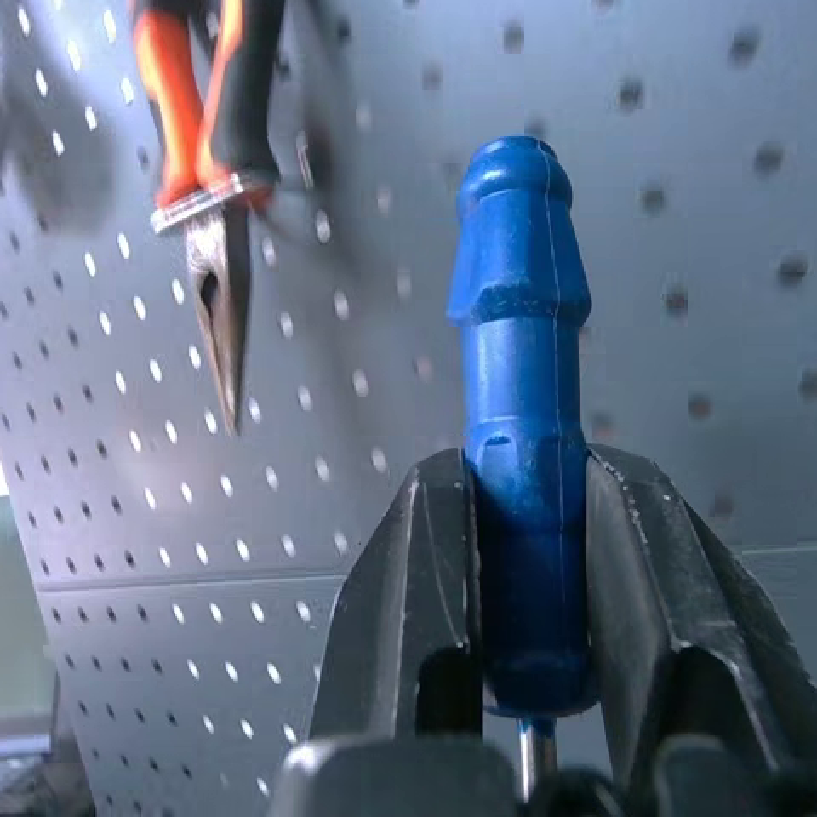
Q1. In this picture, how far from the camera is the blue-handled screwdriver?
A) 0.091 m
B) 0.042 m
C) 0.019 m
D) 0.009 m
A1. A

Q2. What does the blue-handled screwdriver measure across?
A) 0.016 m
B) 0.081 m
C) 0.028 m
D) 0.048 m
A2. A

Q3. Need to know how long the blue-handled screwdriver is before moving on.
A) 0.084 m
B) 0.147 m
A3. A

